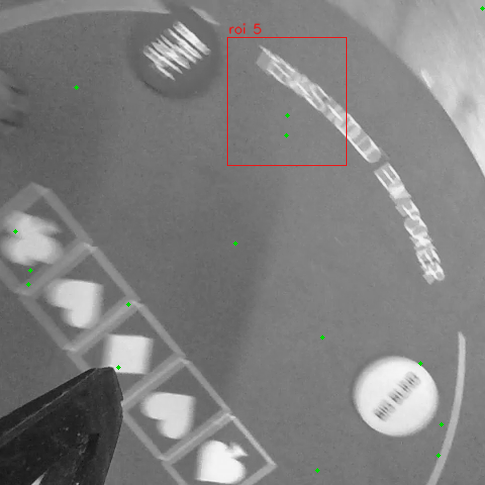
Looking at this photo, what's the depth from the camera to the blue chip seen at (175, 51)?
223 millimeters
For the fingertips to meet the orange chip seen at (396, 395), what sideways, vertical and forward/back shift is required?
56 millimeters to the right; 111 millimeters down; 107 millimeters forward
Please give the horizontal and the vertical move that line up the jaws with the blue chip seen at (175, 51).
73 millimeters to the left; 78 millimeters up
